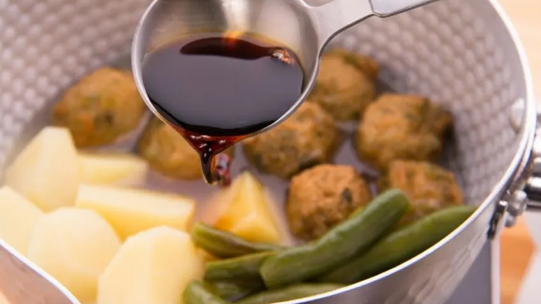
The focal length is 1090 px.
Tell me the distance from the viewpoint to the green bean at (400, 245).
a: 29 cm
b: 16 cm
-> a: 29 cm
Tell me the distance from the viewpoint to the dark soy sauce.
a: 28 cm
b: 8 cm
c: 15 cm
-> a: 28 cm
Tell me the distance from the viewpoint to the meatball at (400, 129).
a: 33 cm
b: 18 cm
-> a: 33 cm
Tell me the distance from the viewpoint to the potato chunk at (136, 209).
a: 47 cm
b: 31 cm
-> b: 31 cm
Tell me the distance from the viewpoint to the spot at (529, 174).
a: 27 cm
b: 14 cm
-> a: 27 cm
Tell me the distance from the viewpoint to the spot at (294, 166).
a: 4 cm
b: 32 cm
c: 8 cm
d: 16 cm
-> b: 32 cm
